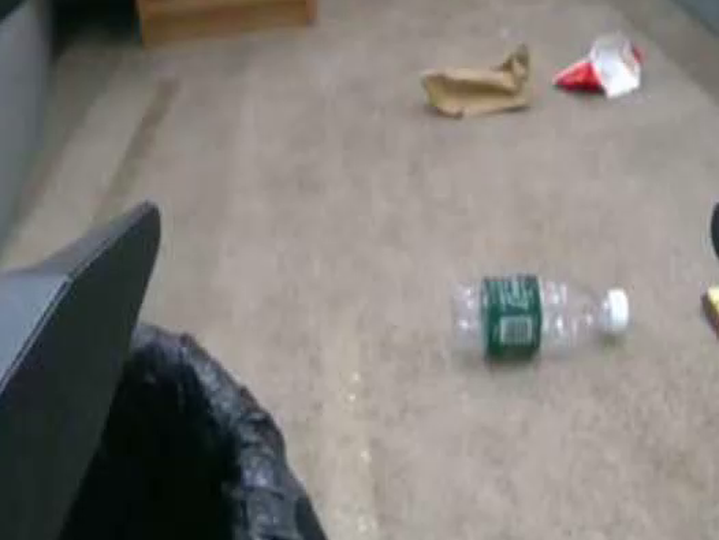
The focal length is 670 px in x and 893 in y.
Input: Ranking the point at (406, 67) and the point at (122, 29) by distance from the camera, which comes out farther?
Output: the point at (122, 29)
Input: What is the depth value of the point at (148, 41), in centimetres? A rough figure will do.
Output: about 154 cm
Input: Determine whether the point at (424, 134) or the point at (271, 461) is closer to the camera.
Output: the point at (271, 461)
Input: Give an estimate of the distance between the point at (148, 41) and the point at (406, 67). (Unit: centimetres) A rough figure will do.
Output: about 64 cm
